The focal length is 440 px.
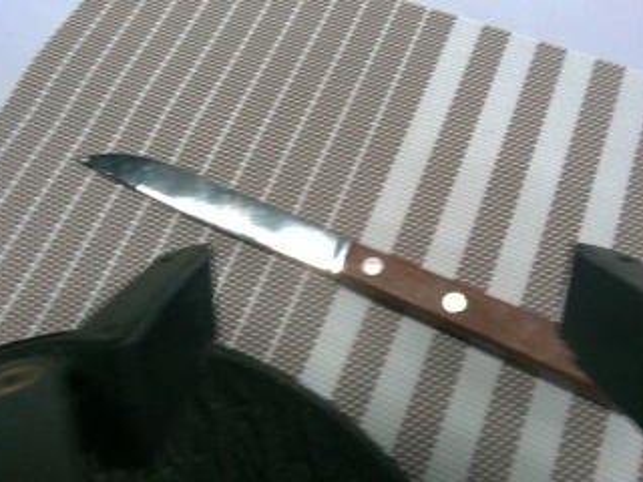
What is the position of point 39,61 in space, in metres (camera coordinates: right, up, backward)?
(-0.115, 0.073, -0.184)

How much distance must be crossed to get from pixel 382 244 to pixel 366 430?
59 millimetres

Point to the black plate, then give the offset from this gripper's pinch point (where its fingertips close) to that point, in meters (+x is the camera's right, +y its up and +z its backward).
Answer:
(244, 422), offset (-0.036, -0.042, -0.005)

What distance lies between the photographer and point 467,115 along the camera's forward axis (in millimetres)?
160

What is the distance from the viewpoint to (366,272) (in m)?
0.14

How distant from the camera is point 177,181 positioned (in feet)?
0.53

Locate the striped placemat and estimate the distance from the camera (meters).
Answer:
[525,129], 0.156 meters

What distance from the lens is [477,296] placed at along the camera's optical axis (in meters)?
0.13

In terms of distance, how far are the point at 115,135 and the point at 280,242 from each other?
79mm

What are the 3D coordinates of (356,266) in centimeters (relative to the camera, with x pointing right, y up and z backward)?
(1.1, -0.8, -13.7)

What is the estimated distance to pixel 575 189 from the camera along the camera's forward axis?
0.485 ft

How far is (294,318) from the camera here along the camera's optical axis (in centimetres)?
14.3

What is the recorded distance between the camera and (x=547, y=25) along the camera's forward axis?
6.68 inches

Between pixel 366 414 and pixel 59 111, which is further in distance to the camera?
pixel 59 111

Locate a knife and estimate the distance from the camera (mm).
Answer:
[344,258], 142 mm

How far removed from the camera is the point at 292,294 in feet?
0.48

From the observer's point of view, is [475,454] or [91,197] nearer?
[475,454]

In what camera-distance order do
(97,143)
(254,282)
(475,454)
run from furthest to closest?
(97,143) > (254,282) > (475,454)

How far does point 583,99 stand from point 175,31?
164 millimetres

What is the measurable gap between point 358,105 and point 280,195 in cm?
4.6
